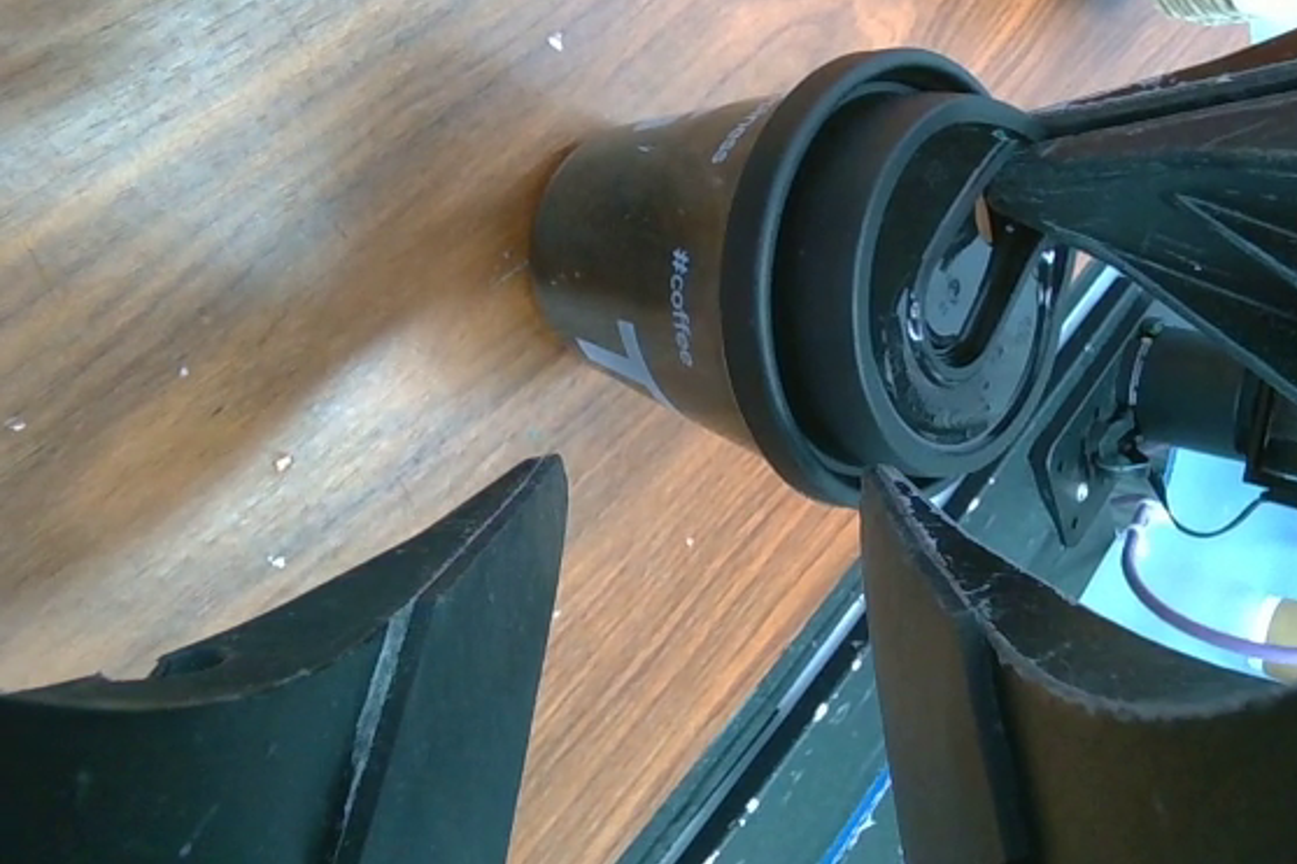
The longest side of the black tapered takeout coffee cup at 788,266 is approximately 11 centimeters.
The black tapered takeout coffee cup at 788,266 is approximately 8 centimeters in width.
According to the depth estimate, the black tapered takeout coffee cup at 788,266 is 15 centimeters from the camera.
